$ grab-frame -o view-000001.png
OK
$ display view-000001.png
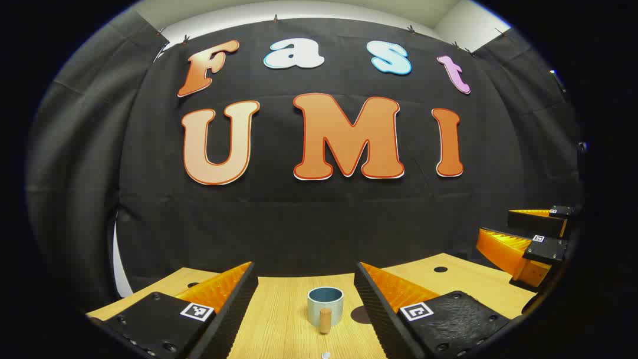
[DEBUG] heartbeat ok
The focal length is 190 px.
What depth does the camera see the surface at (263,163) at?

20 in

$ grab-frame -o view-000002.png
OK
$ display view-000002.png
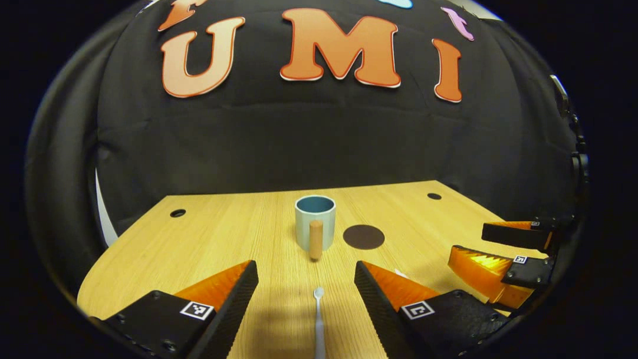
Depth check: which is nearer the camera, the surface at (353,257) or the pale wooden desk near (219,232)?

the surface at (353,257)

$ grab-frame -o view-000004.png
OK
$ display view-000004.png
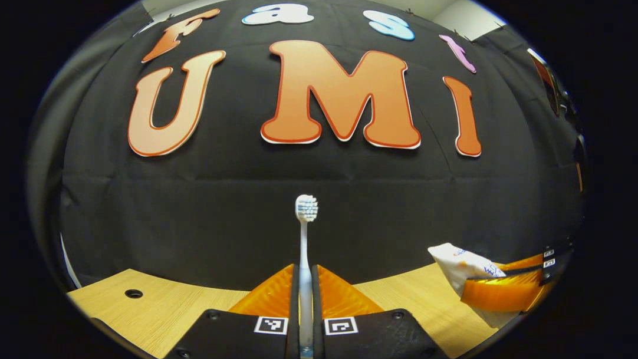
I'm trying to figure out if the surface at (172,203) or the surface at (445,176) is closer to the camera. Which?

the surface at (172,203)

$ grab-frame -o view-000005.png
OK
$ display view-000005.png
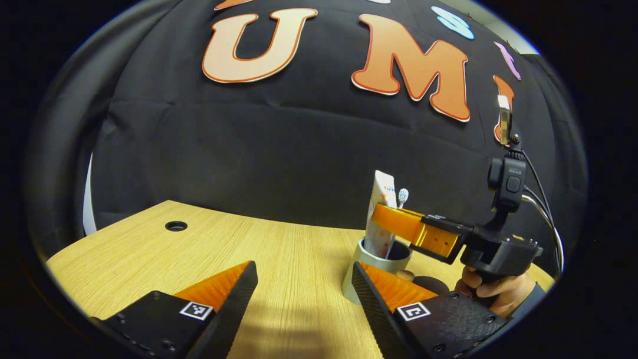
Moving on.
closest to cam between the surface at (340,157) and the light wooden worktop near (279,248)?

the light wooden worktop near (279,248)

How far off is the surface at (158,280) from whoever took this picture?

3 in

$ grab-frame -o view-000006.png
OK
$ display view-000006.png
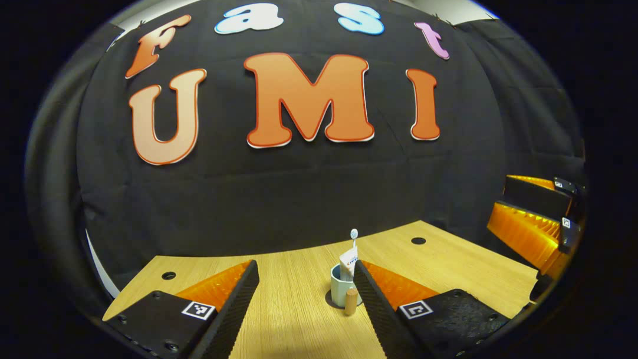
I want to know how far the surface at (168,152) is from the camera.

16 in

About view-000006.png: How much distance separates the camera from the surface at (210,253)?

20 in

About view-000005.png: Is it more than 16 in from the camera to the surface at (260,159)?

no

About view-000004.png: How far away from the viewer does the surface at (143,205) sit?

5 in

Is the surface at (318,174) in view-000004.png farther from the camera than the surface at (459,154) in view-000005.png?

no

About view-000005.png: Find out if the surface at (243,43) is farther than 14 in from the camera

no

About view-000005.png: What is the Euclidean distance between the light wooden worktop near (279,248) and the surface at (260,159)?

4 in

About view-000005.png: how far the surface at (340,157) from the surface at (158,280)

8 in

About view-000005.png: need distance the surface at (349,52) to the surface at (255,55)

4 in

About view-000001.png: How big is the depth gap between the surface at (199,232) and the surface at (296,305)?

4 in

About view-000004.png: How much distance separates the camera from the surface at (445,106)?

8 in

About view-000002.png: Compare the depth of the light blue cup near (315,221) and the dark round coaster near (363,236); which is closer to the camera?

the light blue cup

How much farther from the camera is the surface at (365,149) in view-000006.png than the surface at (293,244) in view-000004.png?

16 in

